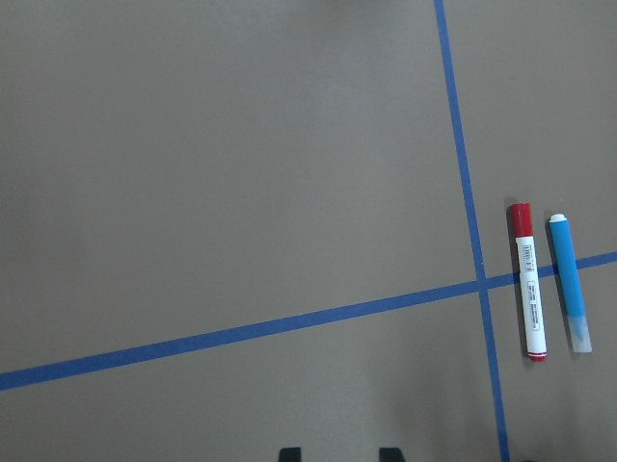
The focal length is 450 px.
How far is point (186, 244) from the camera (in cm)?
30.7
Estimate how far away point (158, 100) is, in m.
0.307
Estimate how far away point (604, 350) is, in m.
0.446
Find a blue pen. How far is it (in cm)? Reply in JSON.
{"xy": [560, 226], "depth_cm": 41.9}
